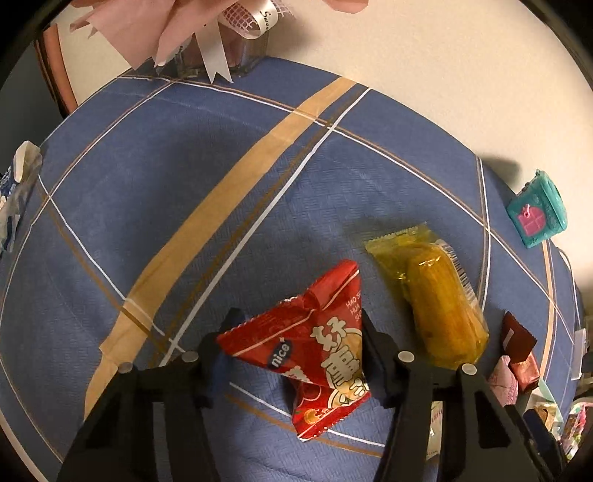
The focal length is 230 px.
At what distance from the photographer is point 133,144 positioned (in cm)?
16.4

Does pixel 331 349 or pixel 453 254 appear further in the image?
pixel 453 254

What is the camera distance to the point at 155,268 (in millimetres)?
128

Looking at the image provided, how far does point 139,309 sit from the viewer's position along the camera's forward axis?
116mm

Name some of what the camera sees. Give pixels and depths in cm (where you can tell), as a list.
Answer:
- yellow packet [437,297]: 11.0 cm
- blue-white wrapper [15,193]
- red snack packet [315,349]: 8.4 cm

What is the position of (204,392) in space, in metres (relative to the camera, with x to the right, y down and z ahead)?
(-0.031, 0.047, 0.063)

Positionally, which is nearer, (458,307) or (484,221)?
(458,307)

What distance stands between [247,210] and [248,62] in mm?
250

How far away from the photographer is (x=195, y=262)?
133 millimetres

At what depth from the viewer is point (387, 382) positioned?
0.07 metres

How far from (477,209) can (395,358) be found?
220 mm

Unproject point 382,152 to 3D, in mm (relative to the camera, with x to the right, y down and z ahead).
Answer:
(85, -99, 194)

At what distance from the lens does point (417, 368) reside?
67 millimetres

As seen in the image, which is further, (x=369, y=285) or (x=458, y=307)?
(x=369, y=285)

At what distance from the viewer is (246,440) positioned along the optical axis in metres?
0.10

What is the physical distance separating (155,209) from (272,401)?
0.15 m

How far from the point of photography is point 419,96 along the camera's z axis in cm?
23.0

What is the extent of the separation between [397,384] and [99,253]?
197 mm
